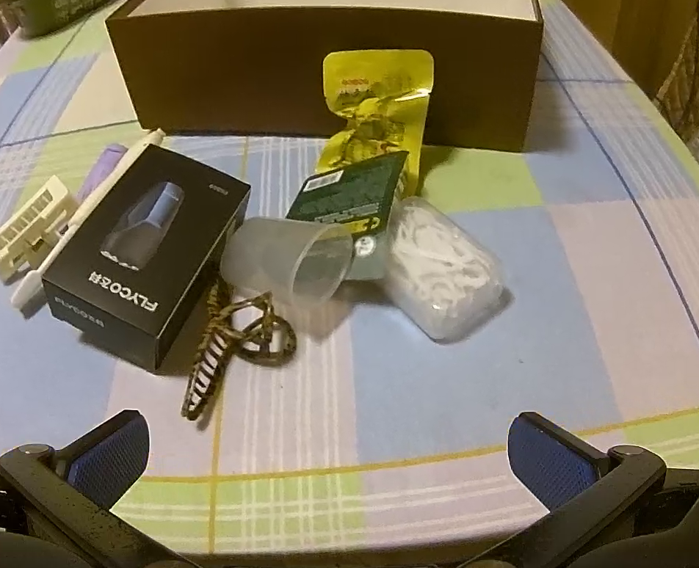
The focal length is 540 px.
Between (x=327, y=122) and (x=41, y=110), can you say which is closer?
(x=327, y=122)

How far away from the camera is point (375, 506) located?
0.844 ft

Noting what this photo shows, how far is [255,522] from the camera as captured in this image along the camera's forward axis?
0.836 feet

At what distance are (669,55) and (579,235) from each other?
919 mm

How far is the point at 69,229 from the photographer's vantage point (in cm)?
37.0

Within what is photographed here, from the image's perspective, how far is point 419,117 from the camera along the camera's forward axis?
385 mm

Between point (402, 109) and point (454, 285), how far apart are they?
0.478 ft

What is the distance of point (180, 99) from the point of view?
440mm

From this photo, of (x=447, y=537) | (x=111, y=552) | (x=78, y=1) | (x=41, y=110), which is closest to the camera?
(x=111, y=552)

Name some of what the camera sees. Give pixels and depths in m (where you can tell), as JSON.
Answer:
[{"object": "black carton", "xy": [147, 261], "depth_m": 0.302}, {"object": "brown box", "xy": [257, 70], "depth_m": 0.405}, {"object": "clear cup", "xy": [290, 261]}, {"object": "yellow packet", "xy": [376, 107], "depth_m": 0.381}, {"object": "green packet", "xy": [345, 195], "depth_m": 0.365}, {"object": "striped hair clip", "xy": [213, 364], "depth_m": 0.306}]

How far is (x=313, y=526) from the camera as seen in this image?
252 millimetres

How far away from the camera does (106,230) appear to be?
0.306m

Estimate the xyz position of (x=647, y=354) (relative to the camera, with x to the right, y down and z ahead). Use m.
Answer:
(0.182, 0.043, 0.298)

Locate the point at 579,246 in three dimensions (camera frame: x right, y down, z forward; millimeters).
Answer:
(159, -26, 357)

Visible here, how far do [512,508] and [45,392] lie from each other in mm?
283

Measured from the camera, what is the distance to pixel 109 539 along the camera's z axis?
6.2cm

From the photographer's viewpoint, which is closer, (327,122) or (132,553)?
(132,553)

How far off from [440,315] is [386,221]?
65mm
